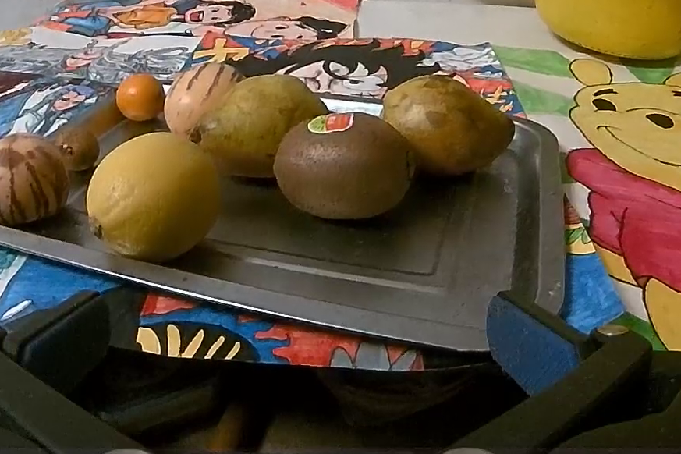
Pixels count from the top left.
If the metal tray seen at <415, 274> stays put, does the yellow bowl seen at <610, 6> need a nudge closer to the camera or farther from the camera to meet it?
Closer.
width of the yellow fruit seen at <155, 196> less than 30 mm?
No.
Versus the yellow fruit seen at <155, 196>, is the yellow bowl seen at <610, 6> further right or further left in the image?
Right.
Measured from the metal tray seen at <415, 274>, is the yellow bowl seen at <610, 6> up or down in the camera frame?
Up.
In image coordinates, is the metal tray seen at <415, 274> located right or left of the yellow fruit seen at <155, 196>?
Right.
Against the yellow bowl seen at <610, 6>, is the yellow fruit seen at <155, 196> farther from or nearer to the camera? Reply farther or closer.
Closer.
With respect to the picture, does the metal tray seen at <415, 274> head down or up to reach the yellow fruit seen at <155, 196>?
Up.
